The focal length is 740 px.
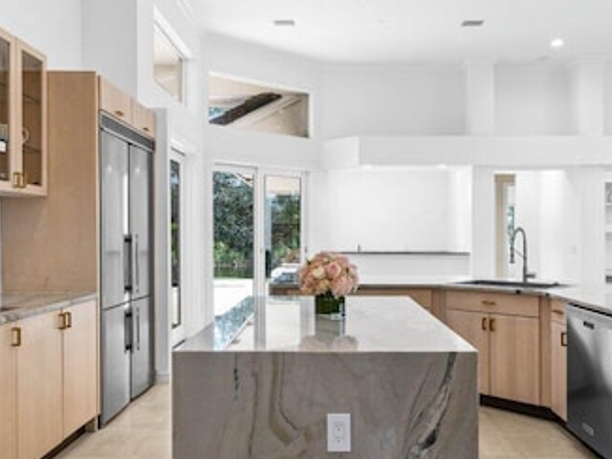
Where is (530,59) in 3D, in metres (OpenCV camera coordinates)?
(2.59, -1.96, 8.58)

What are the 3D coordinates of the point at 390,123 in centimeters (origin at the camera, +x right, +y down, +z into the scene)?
(102, -128, 895)

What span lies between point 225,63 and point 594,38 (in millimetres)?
3847

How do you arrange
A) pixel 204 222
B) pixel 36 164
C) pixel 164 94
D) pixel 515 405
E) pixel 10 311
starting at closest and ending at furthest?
pixel 10 311, pixel 36 164, pixel 515 405, pixel 164 94, pixel 204 222

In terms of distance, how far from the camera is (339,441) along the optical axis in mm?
2223

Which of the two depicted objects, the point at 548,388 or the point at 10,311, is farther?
the point at 548,388

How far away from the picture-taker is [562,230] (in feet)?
27.9

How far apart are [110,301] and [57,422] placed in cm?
100

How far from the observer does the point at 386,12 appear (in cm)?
689

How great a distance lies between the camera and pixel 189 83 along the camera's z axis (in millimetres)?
7201

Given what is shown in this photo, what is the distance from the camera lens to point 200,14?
7.08m

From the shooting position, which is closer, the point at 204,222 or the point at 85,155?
the point at 85,155

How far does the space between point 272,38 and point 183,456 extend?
626 cm

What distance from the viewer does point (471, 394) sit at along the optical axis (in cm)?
222

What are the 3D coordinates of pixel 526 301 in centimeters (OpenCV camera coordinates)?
(152, 50, 509)

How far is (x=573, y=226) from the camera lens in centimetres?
835

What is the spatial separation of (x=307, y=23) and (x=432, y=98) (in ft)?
7.62

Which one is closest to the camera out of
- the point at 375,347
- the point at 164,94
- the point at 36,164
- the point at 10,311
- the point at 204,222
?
the point at 375,347

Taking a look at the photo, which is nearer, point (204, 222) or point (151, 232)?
point (151, 232)

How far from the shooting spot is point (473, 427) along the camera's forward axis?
7.29 ft

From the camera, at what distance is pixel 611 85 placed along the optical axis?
8827 mm

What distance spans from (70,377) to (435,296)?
292cm

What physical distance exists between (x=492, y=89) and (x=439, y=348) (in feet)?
22.3
